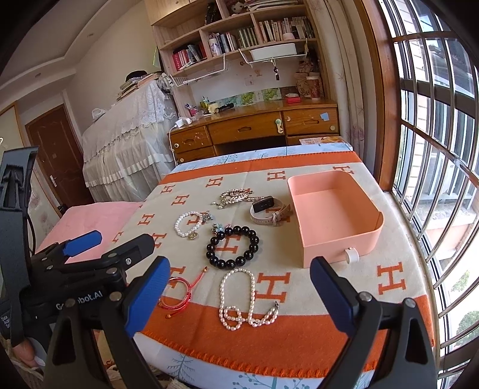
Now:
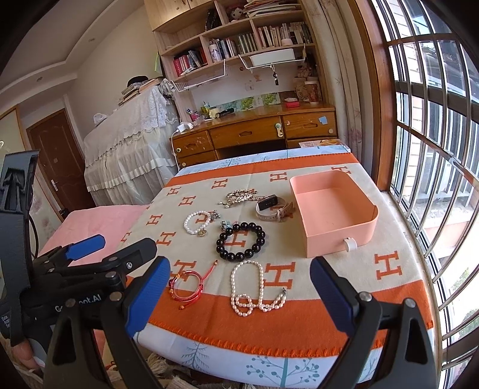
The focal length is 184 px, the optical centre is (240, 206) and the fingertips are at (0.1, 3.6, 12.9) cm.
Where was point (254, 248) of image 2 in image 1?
[246, 256]
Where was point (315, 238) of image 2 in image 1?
[312, 248]
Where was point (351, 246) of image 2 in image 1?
[352, 258]
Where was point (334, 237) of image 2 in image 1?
[334, 247]
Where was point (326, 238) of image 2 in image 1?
[325, 248]
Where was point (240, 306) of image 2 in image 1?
[229, 319]
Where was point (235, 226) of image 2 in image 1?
[227, 230]
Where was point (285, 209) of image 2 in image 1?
[282, 213]
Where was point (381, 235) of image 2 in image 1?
[384, 244]
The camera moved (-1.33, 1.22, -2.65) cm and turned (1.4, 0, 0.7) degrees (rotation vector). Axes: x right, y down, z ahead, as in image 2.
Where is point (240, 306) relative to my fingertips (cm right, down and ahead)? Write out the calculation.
Match in image 1: (229, 319)
Lens distortion: too large to triangulate
Depth by eye: about 22.7 cm
Right of the camera: about 0.1 cm
Down from the camera: about 13.9 cm
Offset = (right, down, depth) - fingertips = (0.1, 13.9, 22.7) - (0.1, 3.6, 12.9) = (0.0, 10.3, 9.8) cm
Between the fingers? no
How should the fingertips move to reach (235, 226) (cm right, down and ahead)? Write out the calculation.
Match in image 1: (227, 230)
Lens distortion: small
Without the rotation = (227, 230) rotated by (-1.4, 0, -0.7) degrees = (227, 235)
Parallax in y = 235 - 226 = 9 px, too small to triangulate
Depth by eye: about 35.2 cm
Right of the camera: about -0.8 cm
Down from the camera: about 3.8 cm
Offset = (right, down, depth) - fingertips = (-0.8, 3.8, 35.2) - (0.1, 3.6, 12.9) = (-0.9, 0.2, 22.3) cm
Between the fingers? no
